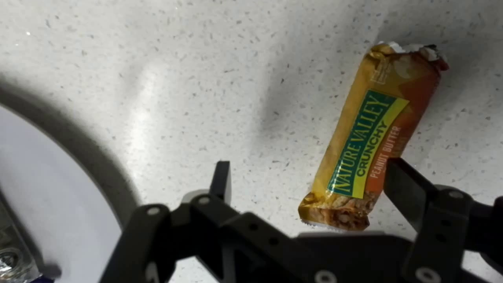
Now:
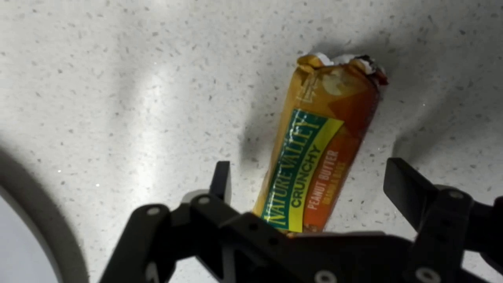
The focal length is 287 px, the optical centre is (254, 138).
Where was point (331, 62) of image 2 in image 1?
[402, 50]
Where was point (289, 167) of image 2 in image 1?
[359, 140]
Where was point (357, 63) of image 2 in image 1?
[421, 51]
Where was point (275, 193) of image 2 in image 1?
[343, 163]
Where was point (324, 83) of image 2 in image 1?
[395, 68]
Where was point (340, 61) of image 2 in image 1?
[411, 49]
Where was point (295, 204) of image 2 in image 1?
[360, 173]
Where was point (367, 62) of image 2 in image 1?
[433, 50]
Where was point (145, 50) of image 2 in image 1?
[227, 37]
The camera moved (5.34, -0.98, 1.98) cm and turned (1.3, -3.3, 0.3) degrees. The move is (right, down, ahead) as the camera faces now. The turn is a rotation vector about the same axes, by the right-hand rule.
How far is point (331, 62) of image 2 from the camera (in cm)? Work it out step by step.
In image 1: (402, 50)
Lens distortion: small
With the camera's turn undone = (402, 50) rotated by (-1.3, 3.3, -0.3) degrees = (422, 54)
Shift in x = 422 − 331 = 91 px
Pixels from centre = 422 − 254 = 168 px
Depth = (focal length × move right − pixels from centre × move ahead) / shift = (287 × 5.34 − 168 × 1.98) / 91 = (1532.58 − 332.64) / 91 = 1199.94 / 91 = 13.2 cm
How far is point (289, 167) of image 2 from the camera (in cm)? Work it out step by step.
In image 1: (359, 140)
Lens distortion: small
With the camera's turn undone = (359, 140) rotated by (-1.3, 3.3, -0.3) degrees = (378, 146)
Shift in x = 378 − 289 = 89 px
Pixels from centre = 378 − 254 = 124 px
Depth = (focal length × move right − pixels from centre × move ahead) / shift = (287 × 5.34 − 124 × 1.98) / 89 = (1532.58 − 245.52) / 89 = 1287.06 / 89 = 14.5 cm
